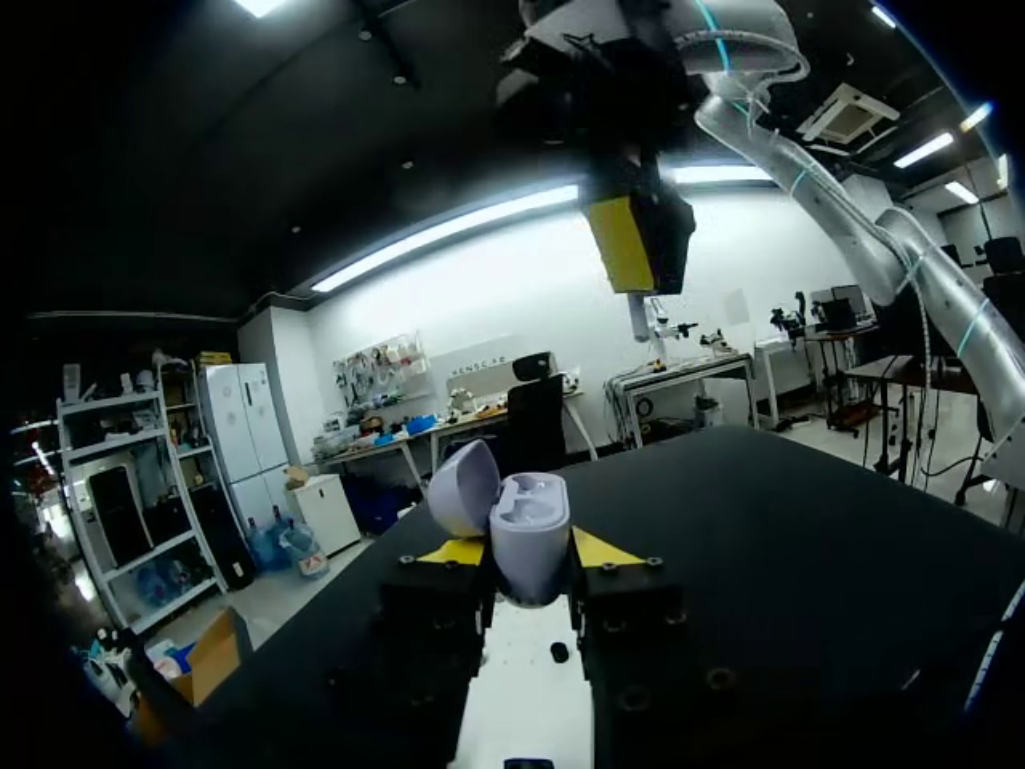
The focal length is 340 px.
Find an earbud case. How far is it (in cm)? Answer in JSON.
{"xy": [522, 515], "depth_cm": 9.7}
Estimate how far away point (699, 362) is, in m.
2.161
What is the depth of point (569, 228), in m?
2.985
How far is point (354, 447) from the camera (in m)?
2.884
